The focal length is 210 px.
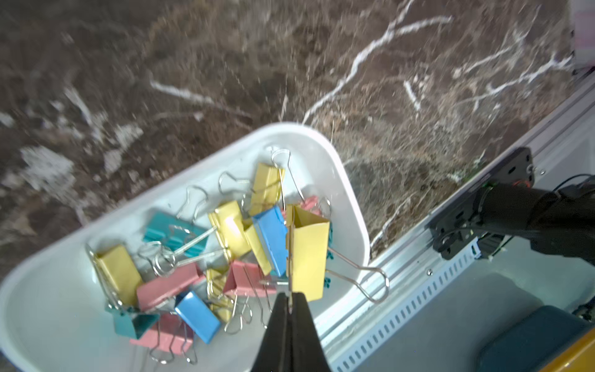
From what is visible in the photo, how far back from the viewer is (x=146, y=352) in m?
0.194

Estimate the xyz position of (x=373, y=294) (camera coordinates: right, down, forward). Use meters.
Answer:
(0.117, 0.144, 0.292)

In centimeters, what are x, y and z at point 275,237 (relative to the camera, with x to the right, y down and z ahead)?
(-1.4, 4.3, 18.3)

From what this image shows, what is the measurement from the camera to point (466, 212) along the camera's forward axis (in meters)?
0.304

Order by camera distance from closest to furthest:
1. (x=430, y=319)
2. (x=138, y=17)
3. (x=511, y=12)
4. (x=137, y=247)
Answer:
(x=138, y=17), (x=137, y=247), (x=511, y=12), (x=430, y=319)

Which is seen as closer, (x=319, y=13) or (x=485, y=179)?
(x=319, y=13)

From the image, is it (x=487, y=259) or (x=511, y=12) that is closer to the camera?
(x=511, y=12)

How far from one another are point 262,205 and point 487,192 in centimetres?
32.1

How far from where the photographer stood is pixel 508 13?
268 millimetres

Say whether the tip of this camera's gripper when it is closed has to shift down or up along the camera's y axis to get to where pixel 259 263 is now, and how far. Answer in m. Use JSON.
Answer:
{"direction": "down", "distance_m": 0.019}

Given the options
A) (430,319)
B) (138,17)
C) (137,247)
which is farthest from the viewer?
(430,319)

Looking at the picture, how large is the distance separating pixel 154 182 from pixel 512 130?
1.571 feet

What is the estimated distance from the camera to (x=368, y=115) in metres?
0.237

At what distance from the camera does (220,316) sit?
0.216 meters

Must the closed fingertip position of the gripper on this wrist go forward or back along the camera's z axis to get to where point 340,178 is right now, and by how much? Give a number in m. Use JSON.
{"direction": "forward", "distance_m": 0.073}

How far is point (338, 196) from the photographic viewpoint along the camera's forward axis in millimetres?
190

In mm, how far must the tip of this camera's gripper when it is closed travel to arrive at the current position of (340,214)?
119

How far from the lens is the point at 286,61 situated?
0.658 ft

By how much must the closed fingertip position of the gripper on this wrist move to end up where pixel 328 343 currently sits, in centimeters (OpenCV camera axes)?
(5.2, 15.5, 19.3)

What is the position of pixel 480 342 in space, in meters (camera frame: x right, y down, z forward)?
(0.363, 0.280, 0.397)

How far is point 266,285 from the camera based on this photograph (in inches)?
7.92

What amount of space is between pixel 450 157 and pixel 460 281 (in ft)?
0.662

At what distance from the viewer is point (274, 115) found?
0.680ft

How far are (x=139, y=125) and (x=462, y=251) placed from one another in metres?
0.452

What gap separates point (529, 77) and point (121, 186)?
52.8cm

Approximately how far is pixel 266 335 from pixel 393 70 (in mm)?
268

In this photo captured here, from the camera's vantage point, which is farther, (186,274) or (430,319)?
(430,319)
